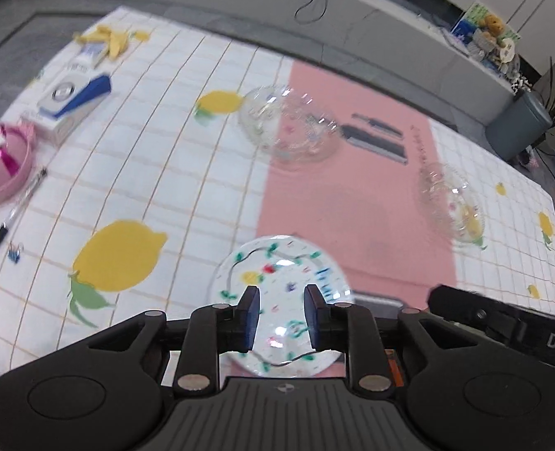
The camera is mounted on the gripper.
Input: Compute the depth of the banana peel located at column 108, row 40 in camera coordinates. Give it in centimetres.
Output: 38.3cm
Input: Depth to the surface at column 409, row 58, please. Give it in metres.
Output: 1.309m
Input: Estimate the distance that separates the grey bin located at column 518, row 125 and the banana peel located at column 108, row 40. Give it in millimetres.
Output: 1847mm
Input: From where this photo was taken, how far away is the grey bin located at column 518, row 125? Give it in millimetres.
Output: 1258mm
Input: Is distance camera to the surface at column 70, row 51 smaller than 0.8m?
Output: yes
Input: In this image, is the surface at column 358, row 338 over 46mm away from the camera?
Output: yes
